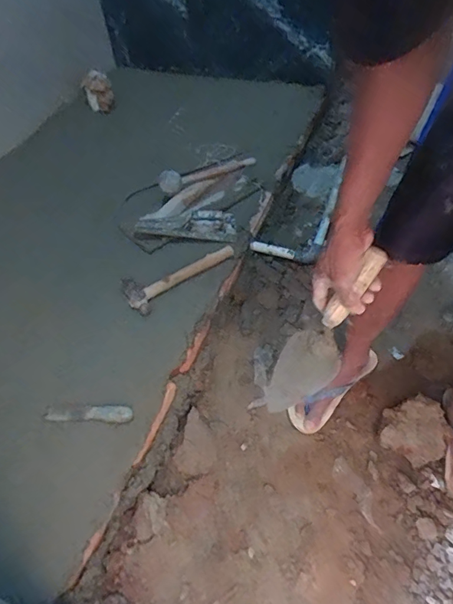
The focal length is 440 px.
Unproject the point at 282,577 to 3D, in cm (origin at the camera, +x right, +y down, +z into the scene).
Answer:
(10.1, 49.7, 79.1)

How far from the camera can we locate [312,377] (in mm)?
674

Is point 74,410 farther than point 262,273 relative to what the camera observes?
No

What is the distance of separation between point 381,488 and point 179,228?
0.819 metres

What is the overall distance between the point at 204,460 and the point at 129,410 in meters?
0.188

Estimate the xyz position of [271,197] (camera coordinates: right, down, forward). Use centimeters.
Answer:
(14.0, -32.9, 138.1)

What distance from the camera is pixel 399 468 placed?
2.912 ft

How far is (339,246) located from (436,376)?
2.072 ft

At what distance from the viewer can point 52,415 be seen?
920 mm

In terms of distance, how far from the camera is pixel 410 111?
1.645 ft

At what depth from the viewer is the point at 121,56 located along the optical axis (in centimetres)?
184.5

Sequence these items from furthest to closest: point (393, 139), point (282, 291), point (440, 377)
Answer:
point (282, 291), point (440, 377), point (393, 139)

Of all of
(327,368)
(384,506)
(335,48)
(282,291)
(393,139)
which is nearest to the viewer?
(393,139)

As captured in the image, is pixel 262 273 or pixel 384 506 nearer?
pixel 384 506

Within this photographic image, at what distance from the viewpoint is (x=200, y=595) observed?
0.772 metres

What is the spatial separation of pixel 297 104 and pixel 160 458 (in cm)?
136.9

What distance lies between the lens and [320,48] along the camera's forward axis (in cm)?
170.8

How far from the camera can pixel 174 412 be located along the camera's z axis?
98.3cm

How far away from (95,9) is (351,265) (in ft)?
5.237

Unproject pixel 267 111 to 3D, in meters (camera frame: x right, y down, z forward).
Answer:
(0.158, -0.734, 1.693)

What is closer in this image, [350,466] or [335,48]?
[350,466]

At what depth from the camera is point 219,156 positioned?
4.773ft

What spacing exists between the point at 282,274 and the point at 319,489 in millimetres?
574
